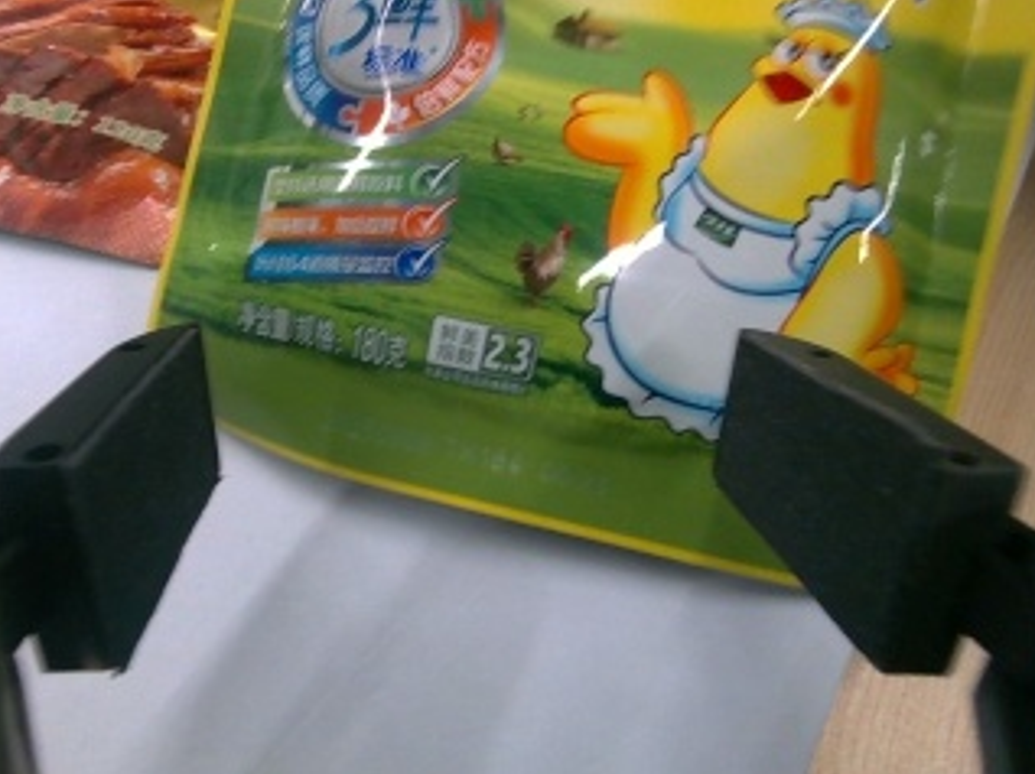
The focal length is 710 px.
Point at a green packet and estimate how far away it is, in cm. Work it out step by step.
Location: (522, 190)
Opposite edges: (200, 127), (980, 307)
Size in pixels = sqrt((980 - 200)**2 + (307 - 127)**2) = 800 px
Physical size ~ 16.7 cm
Depth = focal length * physical size / size in pixels = 710 * 16.7 / 800 = 14.8 cm
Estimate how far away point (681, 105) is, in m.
0.144
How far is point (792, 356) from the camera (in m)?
0.091
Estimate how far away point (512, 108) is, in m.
0.145
